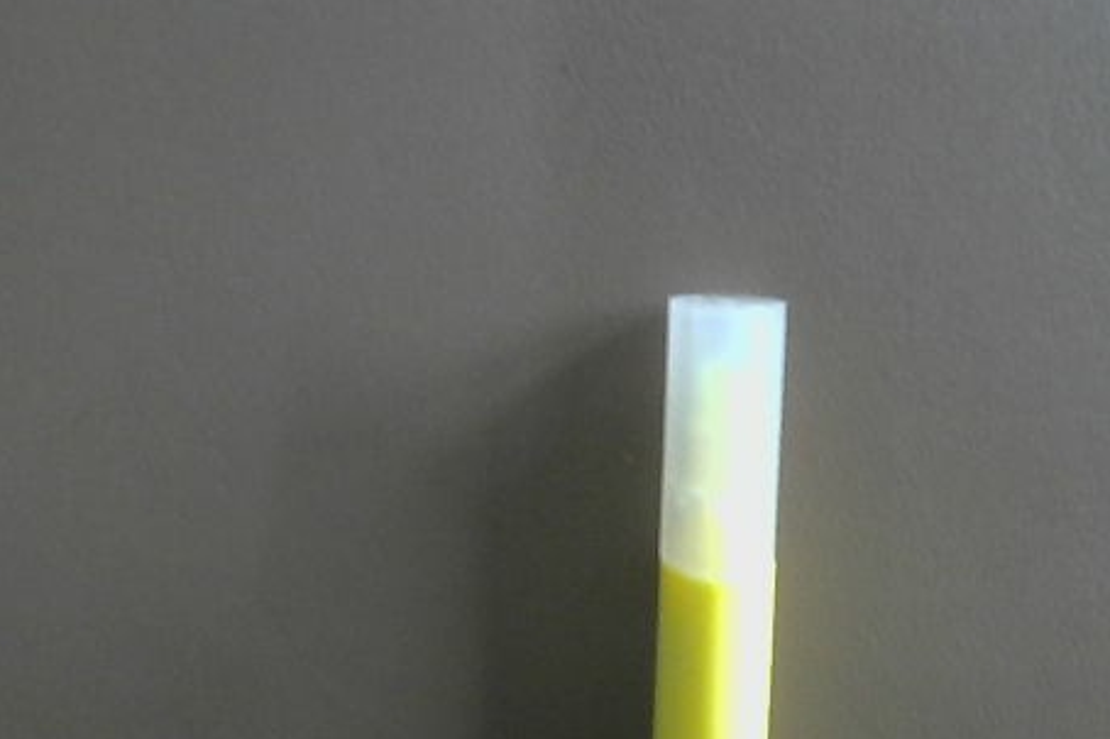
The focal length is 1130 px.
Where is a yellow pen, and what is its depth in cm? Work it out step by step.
Position in the image: (727, 338)
Edge pixels: (660, 606), (770, 610)
Apparent span = √((770 − 660)² + (610 − 606)²) = 110 px
True span ≈ 1.5 cm
Depth = focal length × true span / apparent span = 1130 × 1.5 / 110 = 15.4 cm
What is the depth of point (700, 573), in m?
0.146
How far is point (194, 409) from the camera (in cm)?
15.4
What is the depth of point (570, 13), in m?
0.151
